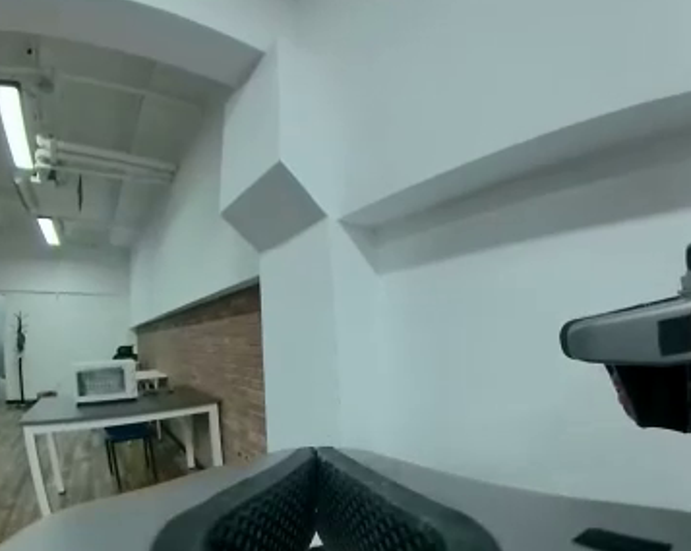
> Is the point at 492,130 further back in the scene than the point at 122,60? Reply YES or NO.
NO.
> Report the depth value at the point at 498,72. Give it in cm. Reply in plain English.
Around 55 cm.
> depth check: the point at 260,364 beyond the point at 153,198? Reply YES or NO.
NO.
